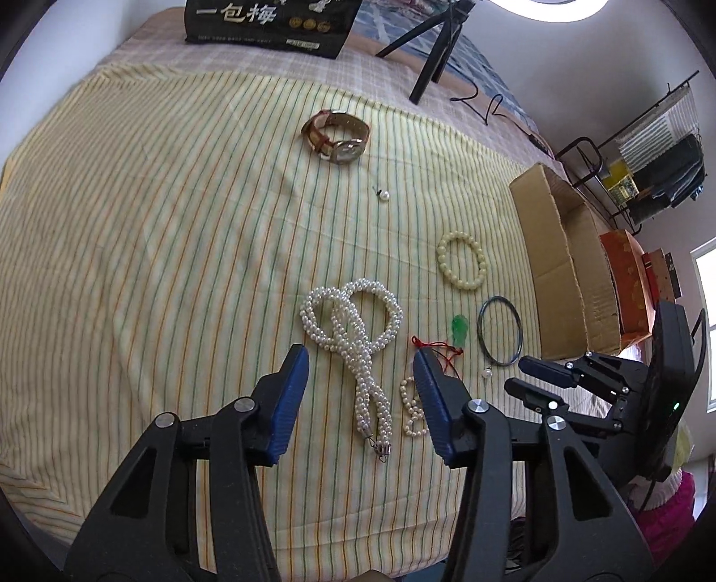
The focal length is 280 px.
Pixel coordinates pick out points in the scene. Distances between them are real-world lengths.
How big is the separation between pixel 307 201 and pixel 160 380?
163 millimetres

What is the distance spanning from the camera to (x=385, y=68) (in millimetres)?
342

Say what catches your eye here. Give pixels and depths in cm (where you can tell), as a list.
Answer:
- tripod [436, 53]: 28.4 cm
- black printed bag [273, 22]
- open cardboard box [564, 264]: 24.0 cm
- thick white pearl necklace [353, 340]

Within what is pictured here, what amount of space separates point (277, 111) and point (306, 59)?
0.488ft

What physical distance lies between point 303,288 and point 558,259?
0.269m

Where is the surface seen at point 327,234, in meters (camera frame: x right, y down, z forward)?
(-0.023, -0.035, 0.200)

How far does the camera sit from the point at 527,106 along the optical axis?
4.536ft

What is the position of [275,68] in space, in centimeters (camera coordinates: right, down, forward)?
(-10.0, -25.7, 24.7)

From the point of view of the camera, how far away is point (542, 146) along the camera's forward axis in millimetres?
509

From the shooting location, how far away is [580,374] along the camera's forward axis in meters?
0.173

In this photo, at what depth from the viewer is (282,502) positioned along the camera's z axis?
12.7 centimetres

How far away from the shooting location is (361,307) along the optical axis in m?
0.194

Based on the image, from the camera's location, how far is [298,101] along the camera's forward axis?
23.6 cm

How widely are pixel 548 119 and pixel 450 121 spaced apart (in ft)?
6.365

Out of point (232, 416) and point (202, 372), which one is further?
point (202, 372)

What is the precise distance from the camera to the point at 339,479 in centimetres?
14.7

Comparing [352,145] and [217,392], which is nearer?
[217,392]

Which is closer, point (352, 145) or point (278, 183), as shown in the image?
point (278, 183)
